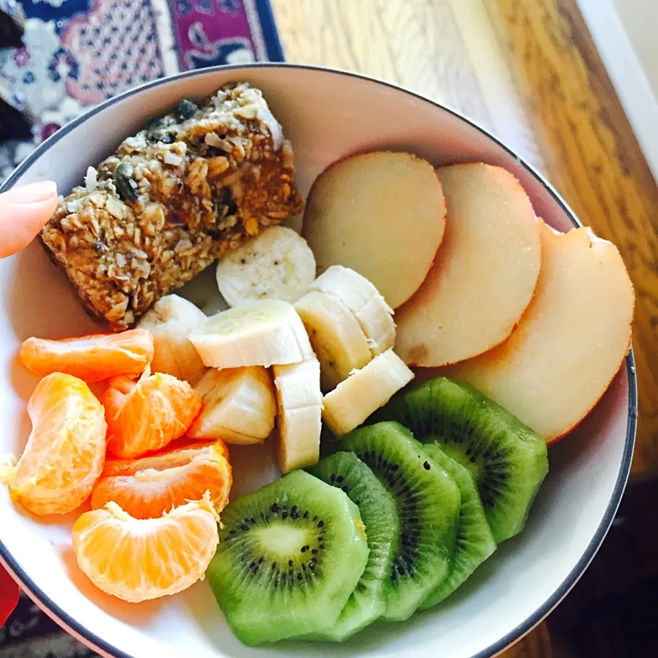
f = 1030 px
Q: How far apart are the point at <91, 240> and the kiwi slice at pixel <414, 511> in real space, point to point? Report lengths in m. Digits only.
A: 0.114
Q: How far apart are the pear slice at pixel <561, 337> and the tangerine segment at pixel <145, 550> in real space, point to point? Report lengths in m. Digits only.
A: 0.129
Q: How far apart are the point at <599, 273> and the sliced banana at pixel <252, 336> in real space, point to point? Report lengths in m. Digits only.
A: 0.099
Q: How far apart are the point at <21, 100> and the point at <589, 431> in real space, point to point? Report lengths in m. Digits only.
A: 0.224
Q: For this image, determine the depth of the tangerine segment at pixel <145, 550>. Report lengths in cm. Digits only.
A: 24.8
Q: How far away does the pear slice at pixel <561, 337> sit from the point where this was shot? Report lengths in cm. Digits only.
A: 29.3
